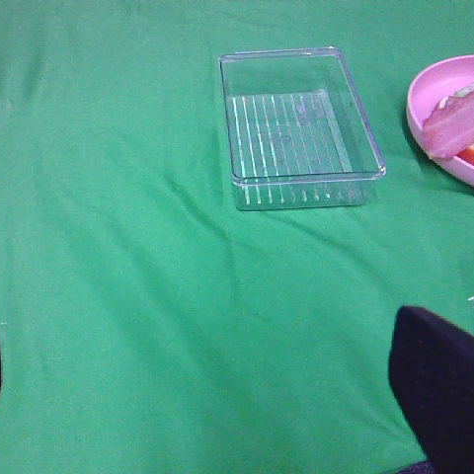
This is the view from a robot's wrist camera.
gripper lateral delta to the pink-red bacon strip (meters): right: 0.247
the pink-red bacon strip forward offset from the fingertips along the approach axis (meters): 0.348
